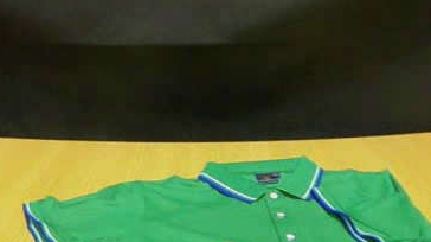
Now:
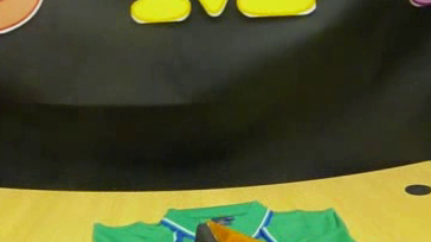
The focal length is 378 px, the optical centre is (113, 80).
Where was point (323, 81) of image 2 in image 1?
[374, 27]
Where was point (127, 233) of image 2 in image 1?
[161, 189]
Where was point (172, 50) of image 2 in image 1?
out of view
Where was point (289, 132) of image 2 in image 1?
[336, 82]
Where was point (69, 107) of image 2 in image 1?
[98, 50]
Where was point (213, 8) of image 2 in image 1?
out of view
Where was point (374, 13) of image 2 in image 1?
out of view
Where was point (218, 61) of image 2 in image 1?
out of view
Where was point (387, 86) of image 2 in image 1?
out of view
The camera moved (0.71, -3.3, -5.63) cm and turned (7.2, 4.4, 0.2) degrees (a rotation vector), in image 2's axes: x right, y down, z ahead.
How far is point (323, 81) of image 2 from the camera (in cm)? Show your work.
Same point in image 1: (374, 27)
Lens distortion: too large to triangulate
Depth by eye ≈ 59.6 cm
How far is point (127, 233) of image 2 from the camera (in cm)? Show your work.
Same point in image 1: (161, 189)
Lens distortion: too large to triangulate
Depth by eye ≈ 50.6 cm
